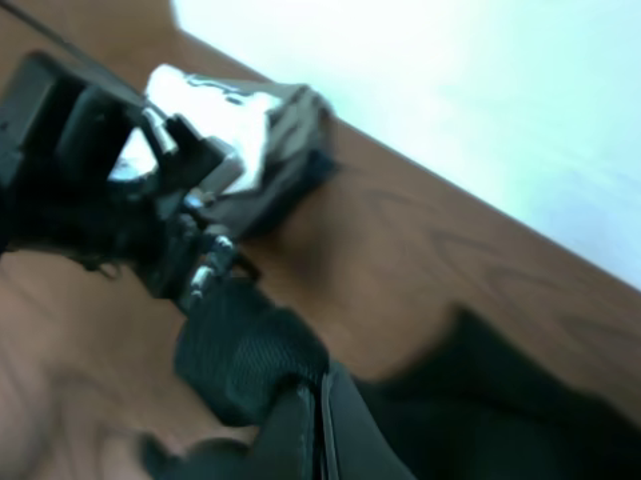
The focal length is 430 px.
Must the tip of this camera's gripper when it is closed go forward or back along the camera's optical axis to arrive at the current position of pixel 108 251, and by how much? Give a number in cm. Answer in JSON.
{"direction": "forward", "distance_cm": 21.4}

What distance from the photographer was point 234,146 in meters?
0.571

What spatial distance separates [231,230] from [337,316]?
172 mm

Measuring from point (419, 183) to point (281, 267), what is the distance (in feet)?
0.856

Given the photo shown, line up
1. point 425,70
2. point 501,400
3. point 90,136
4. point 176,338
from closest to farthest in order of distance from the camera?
1. point 90,136
2. point 501,400
3. point 176,338
4. point 425,70

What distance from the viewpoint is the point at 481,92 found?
54.3 centimetres

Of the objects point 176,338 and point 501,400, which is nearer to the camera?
point 501,400

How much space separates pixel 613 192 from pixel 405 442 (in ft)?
1.231

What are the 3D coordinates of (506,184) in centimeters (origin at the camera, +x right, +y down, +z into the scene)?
(26.1, -7.8, 61.0)

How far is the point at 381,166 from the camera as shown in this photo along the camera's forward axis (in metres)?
0.704

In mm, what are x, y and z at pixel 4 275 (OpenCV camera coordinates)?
(-433, 49, 582)

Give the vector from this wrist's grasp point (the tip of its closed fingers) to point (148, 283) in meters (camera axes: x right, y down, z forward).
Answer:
(-0.137, 0.001, 0.252)

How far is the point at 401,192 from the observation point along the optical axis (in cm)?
67.2

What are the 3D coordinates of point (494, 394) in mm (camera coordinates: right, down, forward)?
(200, 177, 499)

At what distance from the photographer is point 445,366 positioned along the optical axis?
0.518 metres

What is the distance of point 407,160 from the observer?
2.328 ft

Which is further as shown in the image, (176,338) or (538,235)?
(538,235)

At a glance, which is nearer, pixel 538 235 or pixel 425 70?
pixel 425 70

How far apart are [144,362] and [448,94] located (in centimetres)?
51.5

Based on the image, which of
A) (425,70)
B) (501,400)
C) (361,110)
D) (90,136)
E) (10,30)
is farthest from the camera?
(10,30)

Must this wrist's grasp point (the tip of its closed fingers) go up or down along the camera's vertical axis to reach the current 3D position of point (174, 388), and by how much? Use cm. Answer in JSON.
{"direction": "down", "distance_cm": 13.8}

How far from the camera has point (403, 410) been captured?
1.600 ft

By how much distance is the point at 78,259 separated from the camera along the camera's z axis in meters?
0.300

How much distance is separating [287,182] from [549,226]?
37.0cm

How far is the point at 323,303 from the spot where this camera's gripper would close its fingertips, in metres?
0.470

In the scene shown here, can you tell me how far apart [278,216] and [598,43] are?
425 mm

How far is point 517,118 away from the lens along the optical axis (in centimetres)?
53.2
